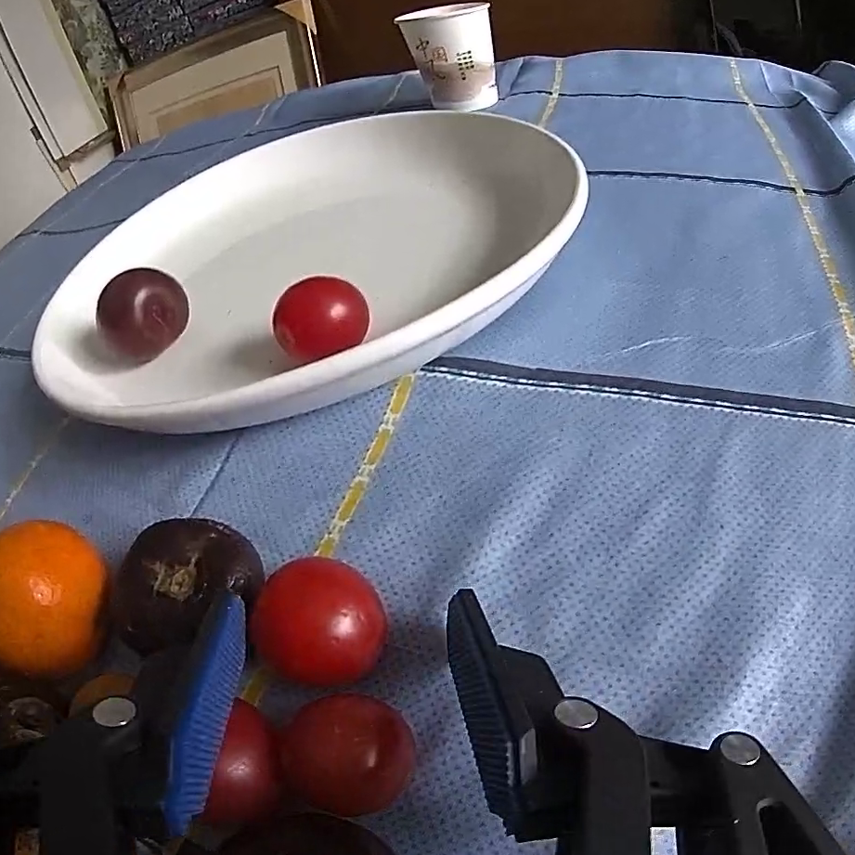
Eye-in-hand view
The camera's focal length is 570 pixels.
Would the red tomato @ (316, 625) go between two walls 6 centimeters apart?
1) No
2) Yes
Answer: 2
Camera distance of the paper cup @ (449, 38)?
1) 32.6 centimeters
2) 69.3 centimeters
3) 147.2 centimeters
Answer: 1
